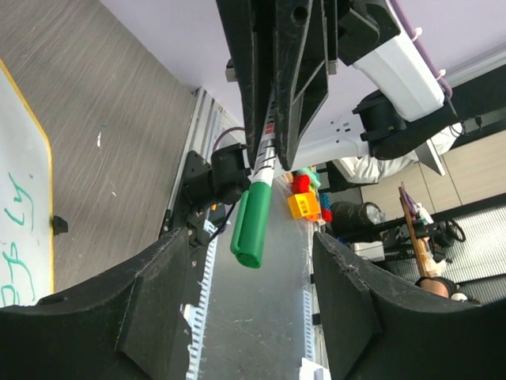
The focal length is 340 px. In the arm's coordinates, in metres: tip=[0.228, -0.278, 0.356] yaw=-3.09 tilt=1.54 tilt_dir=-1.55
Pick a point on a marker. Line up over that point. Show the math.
Marker: at (248, 237)
Going straight down, the gripper lands at: (248, 233)
Gap right in the image ≈ 0.000 m
Gap up in the image ≈ -0.002 m
Image right, in the arm's axes = (cos(yaw), sin(yaw)) = (cos(-3.09), sin(-3.09)) = (-0.999, -0.052)
Image up, in the arm's axes = (-sin(yaw), cos(yaw)) = (0.052, -0.999)
Move = gap right × image right + gap up × image up = 0.000 × (-0.999, -0.052) + (-0.002) × (0.052, -0.999) = (0.000, 0.002) m
Goal = tip + move = (0.228, -0.278) + (0.000, 0.002) = (0.228, -0.276) m
Distance to move = √(0.000² + 0.002²) = 0.002 m
Lined up to begin with (within 0.02 m)? 0.002 < 0.02, so yes
